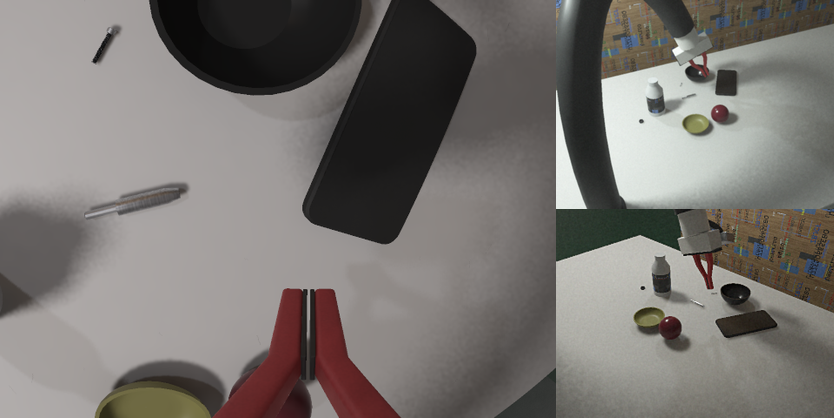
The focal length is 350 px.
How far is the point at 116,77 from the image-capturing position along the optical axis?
0.146 metres

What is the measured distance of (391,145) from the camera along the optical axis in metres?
0.195

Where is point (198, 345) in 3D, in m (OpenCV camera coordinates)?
(-0.052, 0.087, 0.212)

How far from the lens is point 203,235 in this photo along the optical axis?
18.8 cm

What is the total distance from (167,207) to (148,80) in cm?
6.4

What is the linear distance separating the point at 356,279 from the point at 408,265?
44 mm

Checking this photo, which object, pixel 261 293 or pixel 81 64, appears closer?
pixel 81 64

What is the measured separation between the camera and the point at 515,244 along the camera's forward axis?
288 millimetres

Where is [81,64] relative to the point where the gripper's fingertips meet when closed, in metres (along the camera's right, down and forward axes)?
(-0.103, -0.096, 0.024)

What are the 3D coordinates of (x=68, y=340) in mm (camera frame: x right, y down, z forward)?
(-131, 80, 182)

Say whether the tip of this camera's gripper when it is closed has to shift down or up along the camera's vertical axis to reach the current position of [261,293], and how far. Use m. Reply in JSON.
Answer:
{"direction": "down", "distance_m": 0.021}

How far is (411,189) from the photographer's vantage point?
0.690 ft

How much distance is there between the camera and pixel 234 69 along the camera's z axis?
148mm

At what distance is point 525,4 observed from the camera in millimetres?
197

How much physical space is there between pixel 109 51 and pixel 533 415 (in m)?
2.498

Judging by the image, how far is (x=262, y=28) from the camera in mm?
154

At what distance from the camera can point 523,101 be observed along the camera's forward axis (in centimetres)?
22.9

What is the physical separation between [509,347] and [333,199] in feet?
1.243

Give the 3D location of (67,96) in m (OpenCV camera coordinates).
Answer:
(-0.100, -0.052, 0.141)

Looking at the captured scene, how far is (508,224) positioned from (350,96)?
0.681 ft

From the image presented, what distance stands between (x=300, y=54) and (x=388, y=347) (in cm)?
23.9
